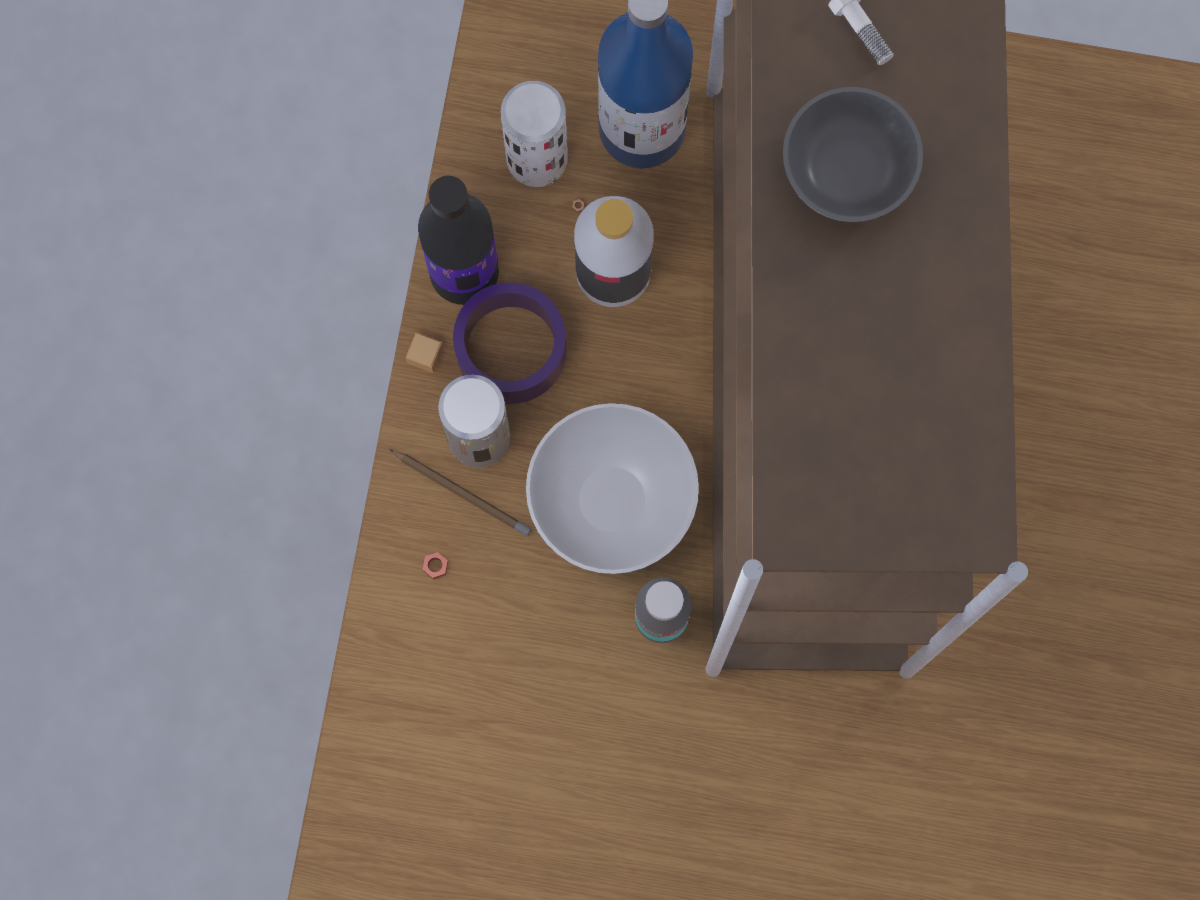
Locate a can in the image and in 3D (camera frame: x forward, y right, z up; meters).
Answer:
(475,420), at (2.048, -0.099, 0.024)

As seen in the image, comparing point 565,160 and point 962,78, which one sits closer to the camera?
point 962,78

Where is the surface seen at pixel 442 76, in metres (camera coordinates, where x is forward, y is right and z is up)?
(3.222, -0.198, 0.469)

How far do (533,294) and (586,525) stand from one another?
0.200 metres

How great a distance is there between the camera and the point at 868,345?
5.236ft

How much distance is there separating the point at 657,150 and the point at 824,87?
0.563 metres

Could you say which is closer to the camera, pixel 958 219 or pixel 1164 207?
pixel 958 219

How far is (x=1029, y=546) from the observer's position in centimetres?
216.3

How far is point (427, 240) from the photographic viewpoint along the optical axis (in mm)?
2059

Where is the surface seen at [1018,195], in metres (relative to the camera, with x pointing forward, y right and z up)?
(2.221, 0.363, 0.220)

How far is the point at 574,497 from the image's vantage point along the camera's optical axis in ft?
7.109

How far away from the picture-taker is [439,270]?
82.89 inches

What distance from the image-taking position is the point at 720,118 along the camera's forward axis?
2.225m

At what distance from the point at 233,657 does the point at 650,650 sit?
1.058 m

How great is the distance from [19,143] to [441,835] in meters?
1.425

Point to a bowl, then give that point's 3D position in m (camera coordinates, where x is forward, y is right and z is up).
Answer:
(612, 488), at (2.169, 0.011, -0.033)

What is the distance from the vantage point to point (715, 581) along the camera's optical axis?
2.148 meters

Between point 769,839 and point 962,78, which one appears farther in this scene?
point 769,839

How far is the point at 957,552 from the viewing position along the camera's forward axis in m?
1.571
